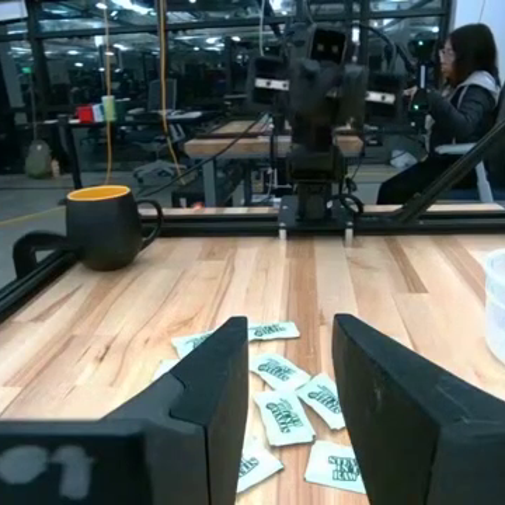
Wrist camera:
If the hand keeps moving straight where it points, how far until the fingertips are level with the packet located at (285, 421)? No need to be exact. 185 mm
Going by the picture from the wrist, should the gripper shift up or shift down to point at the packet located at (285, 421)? down
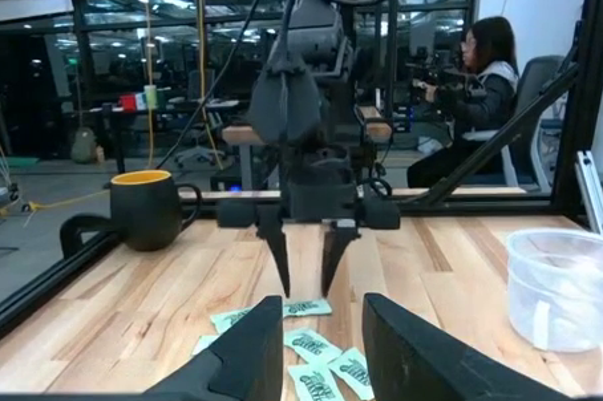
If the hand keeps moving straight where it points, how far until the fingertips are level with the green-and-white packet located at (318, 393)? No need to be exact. 184 mm
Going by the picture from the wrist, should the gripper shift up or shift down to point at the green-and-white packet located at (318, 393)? down
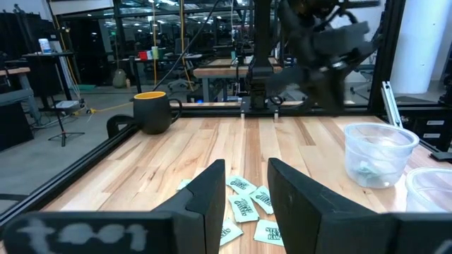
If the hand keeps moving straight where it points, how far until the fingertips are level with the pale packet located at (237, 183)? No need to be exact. 257 mm
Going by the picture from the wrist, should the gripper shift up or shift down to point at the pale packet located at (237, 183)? down
